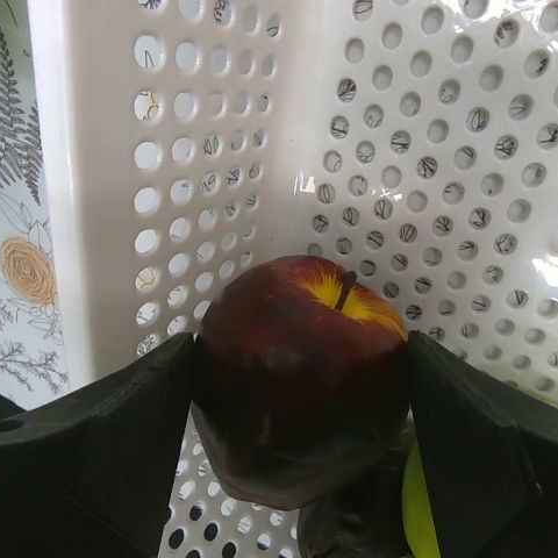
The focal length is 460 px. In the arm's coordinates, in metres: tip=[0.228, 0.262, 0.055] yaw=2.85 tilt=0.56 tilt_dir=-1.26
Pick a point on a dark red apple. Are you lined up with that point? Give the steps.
Dark red apple: at (301, 398)
Where the gripper would land: (301, 342)
Gap right in the picture ≈ 0.010 m
Gap up in the picture ≈ 0.001 m
Picture right, in the arm's axes = (cos(yaw), sin(yaw)) = (cos(2.85), sin(2.85)) = (-0.958, 0.287)
Picture up, in the arm's axes = (-sin(yaw), cos(yaw)) = (-0.287, -0.958)
Move = gap right × picture right + gap up × picture up = 0.010 × (-0.958, 0.287) + 0.001 × (-0.287, -0.958) = (-0.010, 0.002) m
Target = tip + move = (0.228, 0.262) + (-0.010, 0.002) = (0.218, 0.264) m
Length of the move = √((-0.010)² + 0.002²) = 0.010 m
Lined up (within 0.02 m)? 0.010 < 0.02, so yes
